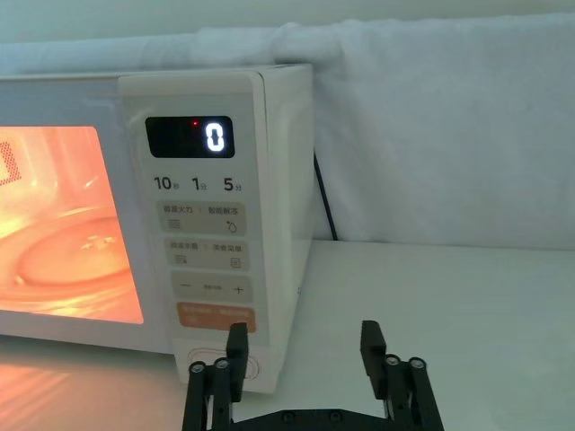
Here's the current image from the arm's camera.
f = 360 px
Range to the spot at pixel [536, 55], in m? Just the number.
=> 0.40
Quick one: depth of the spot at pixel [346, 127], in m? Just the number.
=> 0.47
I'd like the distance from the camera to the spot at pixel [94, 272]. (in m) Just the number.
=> 0.39
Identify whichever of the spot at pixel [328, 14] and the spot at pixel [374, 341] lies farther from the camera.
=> spot at pixel [328, 14]
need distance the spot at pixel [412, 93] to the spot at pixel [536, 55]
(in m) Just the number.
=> 0.14
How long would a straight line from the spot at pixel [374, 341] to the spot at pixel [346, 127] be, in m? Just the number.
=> 0.36
